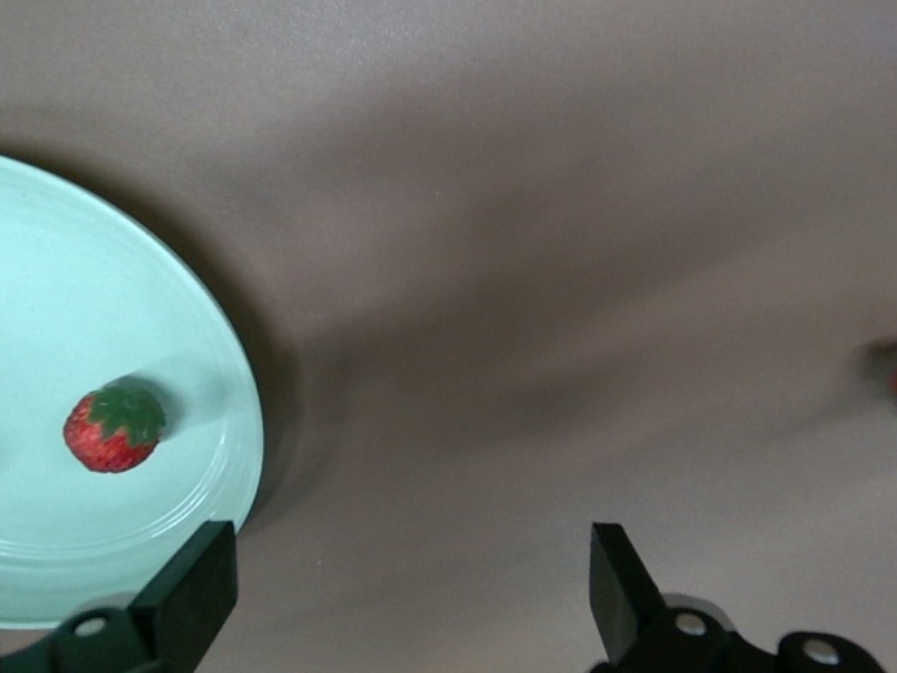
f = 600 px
Q: Would the strawberry at (112,427) be cut away before the middle if you cropped the photo bit by bit from its right side?
A: No
Q: Which direction of camera yaw, left or right, would take the strawberry at (112,427) farther from the middle of the image?
A: Right
